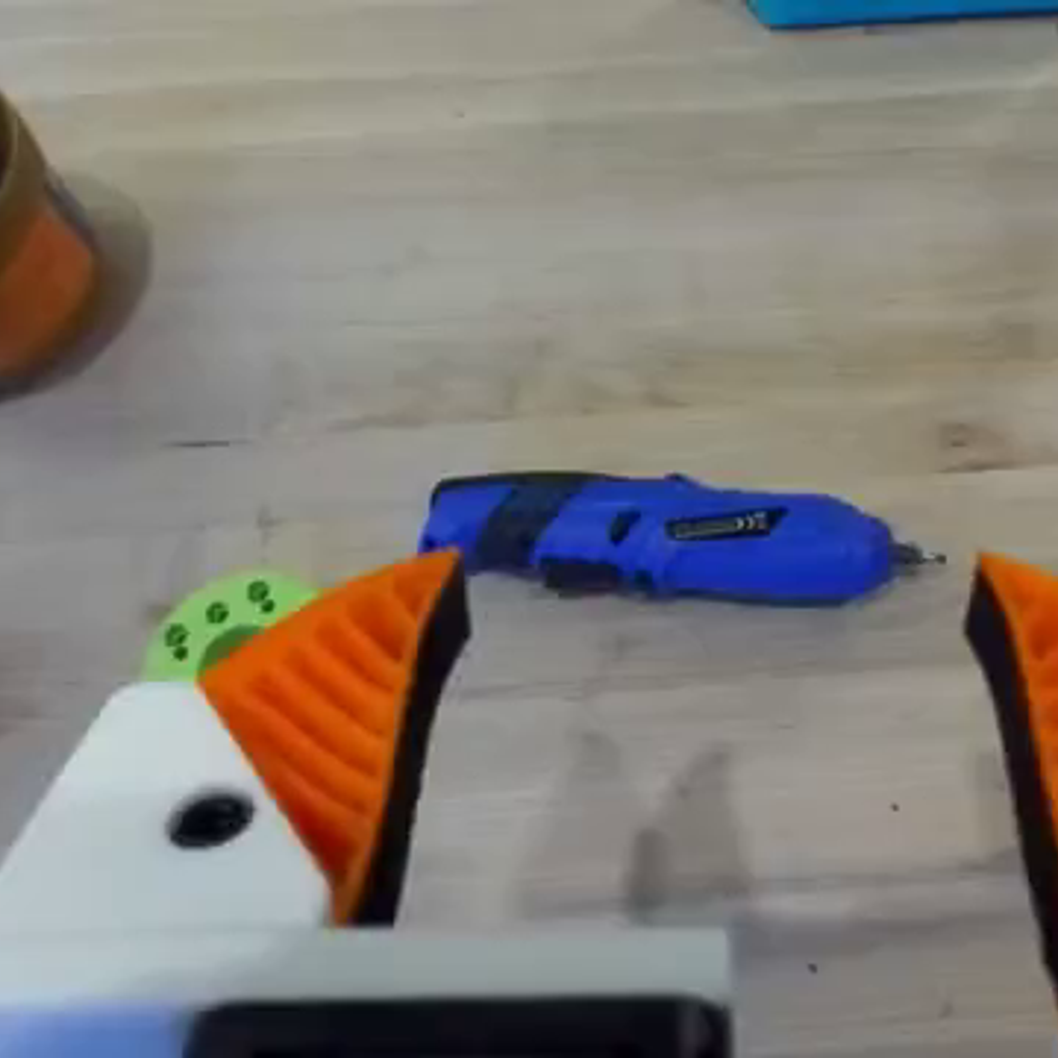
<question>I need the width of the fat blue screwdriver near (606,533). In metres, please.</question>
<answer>0.048 m</answer>
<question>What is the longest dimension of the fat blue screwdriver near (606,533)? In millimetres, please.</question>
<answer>222 mm</answer>
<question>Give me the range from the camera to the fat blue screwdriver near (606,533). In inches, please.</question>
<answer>17.9 in</answer>
